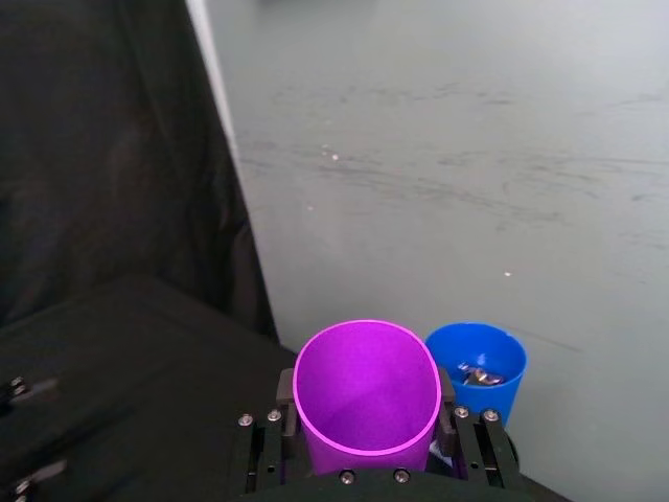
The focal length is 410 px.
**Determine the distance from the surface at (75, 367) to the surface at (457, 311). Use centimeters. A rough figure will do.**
57

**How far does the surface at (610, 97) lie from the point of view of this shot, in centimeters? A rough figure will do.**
42

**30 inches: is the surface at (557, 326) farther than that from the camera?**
No.

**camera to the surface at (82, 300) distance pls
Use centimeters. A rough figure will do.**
73

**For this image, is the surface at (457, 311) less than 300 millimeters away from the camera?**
No.

